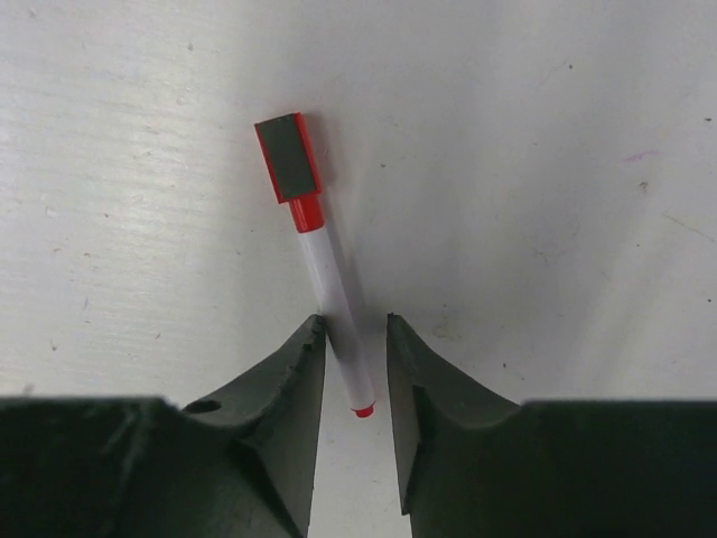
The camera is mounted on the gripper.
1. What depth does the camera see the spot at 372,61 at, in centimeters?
12.6
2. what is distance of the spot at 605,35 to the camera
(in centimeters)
12.7
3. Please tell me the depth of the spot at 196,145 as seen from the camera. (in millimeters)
131
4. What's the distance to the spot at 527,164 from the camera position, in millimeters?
138
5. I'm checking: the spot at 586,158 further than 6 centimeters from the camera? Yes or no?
Yes.
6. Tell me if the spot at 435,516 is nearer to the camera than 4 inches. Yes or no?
Yes.
